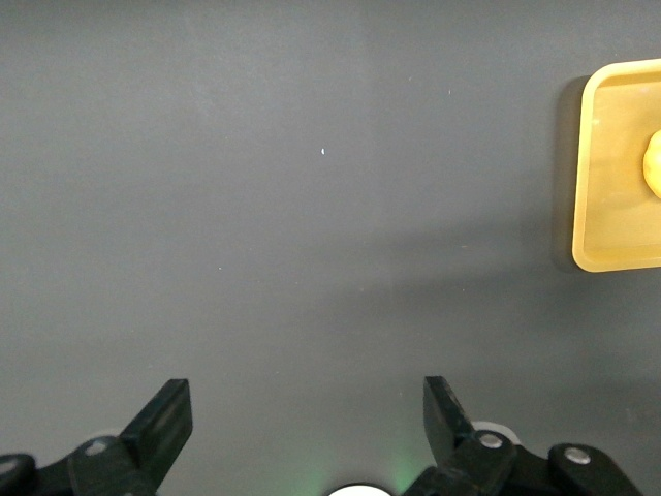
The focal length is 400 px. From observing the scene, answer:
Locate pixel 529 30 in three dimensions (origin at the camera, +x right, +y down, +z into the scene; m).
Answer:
(0.243, -0.276, 0.493)

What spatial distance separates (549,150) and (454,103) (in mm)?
144

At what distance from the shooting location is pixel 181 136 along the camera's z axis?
527 mm

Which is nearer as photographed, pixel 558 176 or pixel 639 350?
pixel 558 176

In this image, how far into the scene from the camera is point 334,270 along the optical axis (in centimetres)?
57.4

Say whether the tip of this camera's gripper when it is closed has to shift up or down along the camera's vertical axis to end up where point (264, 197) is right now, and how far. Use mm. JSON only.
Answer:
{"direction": "up", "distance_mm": 137}

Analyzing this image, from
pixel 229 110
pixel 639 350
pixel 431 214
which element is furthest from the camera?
pixel 639 350

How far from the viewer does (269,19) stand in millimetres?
491

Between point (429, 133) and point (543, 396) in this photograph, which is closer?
point (429, 133)

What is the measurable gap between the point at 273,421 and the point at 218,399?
0.094 meters

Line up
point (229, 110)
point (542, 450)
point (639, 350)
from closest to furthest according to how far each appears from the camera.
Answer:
point (229, 110) → point (639, 350) → point (542, 450)

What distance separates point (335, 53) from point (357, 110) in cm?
7.4

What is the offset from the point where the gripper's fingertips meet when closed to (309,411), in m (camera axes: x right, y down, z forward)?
(-0.028, 0.191, 0.470)

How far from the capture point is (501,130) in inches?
20.64

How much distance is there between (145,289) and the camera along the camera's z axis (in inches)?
22.90

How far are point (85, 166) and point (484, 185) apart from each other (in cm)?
54.2

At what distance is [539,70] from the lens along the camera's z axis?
505mm

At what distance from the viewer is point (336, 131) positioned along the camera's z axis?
525 millimetres

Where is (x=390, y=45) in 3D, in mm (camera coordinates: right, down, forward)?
(72, -259, 499)

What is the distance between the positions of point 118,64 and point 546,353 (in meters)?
0.725

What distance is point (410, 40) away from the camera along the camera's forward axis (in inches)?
19.56

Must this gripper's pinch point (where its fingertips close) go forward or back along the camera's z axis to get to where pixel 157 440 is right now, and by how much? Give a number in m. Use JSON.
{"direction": "back", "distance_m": 0.042}

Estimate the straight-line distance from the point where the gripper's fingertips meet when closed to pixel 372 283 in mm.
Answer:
420

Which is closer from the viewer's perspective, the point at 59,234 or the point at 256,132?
the point at 256,132

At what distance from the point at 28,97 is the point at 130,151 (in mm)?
141

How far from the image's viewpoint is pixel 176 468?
662 mm

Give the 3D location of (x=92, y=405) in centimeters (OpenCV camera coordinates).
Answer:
(-38.4, 24.4, 63.1)
